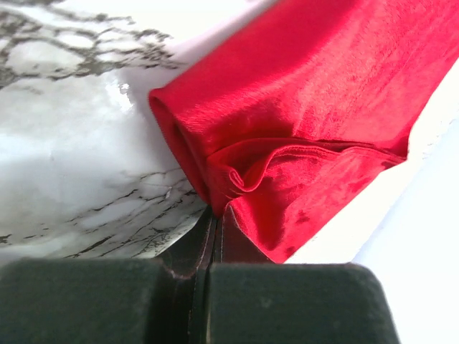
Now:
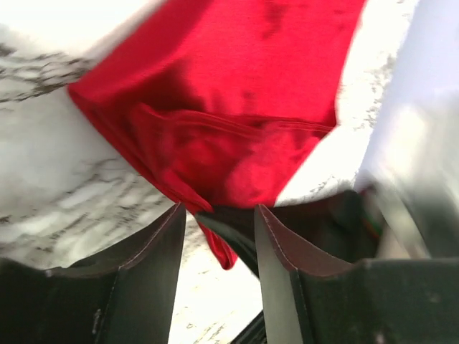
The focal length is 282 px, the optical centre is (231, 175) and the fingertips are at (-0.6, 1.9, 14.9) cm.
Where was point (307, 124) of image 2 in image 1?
[379, 152]
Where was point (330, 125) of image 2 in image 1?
[398, 156]
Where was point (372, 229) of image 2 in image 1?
out of view
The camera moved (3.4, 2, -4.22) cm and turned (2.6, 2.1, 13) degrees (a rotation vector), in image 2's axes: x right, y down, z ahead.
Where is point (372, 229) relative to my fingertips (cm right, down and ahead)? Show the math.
In image 1: out of view, so can't triangulate
Depth ≈ 13.3 cm
Right of the camera = (x - centre x) * depth / focal length = (372 - 231) * 13.3 / 282 = 6.7 cm
Down from the camera = (y - centre y) * depth / focal length = (229 - 175) * 13.3 / 282 = 2.5 cm
From the fingertips = (right, down, depth) - fingertips = (6.7, 2.5, 13.3) - (-0.6, 1.9, 14.9) = (7.3, 0.6, -1.6) cm
Between the fingers? no
